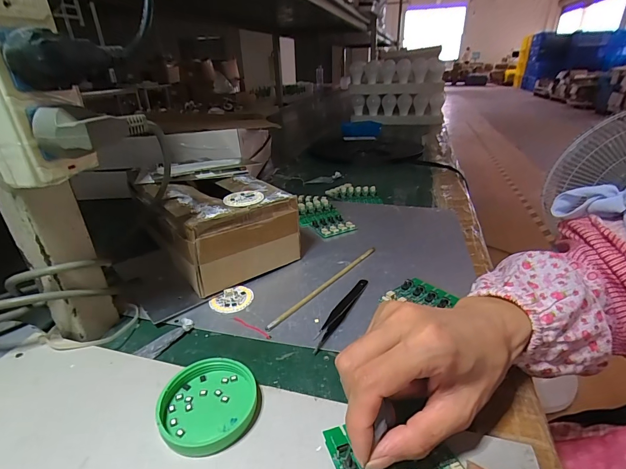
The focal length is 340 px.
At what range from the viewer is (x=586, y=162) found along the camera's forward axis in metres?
0.683

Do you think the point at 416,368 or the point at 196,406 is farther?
the point at 196,406

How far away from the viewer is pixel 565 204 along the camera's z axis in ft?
1.085

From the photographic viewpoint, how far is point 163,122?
798 mm

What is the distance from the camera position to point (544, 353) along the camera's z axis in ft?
0.808

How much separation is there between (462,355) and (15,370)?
32.9 cm

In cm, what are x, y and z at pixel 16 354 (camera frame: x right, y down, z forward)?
(-24.4, 9.9, 27.8)

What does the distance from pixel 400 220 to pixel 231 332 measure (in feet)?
1.051

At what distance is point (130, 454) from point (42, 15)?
0.279 metres

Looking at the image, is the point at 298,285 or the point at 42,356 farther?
the point at 298,285

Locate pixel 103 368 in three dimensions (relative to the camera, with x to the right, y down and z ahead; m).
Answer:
(-0.165, 0.106, 0.266)

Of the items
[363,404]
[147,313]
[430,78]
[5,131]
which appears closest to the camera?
[363,404]

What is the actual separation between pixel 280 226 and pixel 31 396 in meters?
0.253

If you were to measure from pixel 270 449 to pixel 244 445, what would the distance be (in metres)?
0.017

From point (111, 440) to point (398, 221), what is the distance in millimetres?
432

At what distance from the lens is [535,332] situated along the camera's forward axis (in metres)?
0.233

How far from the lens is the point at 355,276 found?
384 millimetres

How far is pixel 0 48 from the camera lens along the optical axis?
0.628ft

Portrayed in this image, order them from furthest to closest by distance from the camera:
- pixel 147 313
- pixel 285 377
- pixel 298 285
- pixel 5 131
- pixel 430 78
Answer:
1. pixel 430 78
2. pixel 298 285
3. pixel 147 313
4. pixel 285 377
5. pixel 5 131

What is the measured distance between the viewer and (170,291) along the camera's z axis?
36.1 cm

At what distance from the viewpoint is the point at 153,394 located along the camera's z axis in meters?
0.246

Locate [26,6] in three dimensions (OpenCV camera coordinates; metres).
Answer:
(-0.171, -0.136, 0.201)

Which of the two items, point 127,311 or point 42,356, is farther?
point 127,311
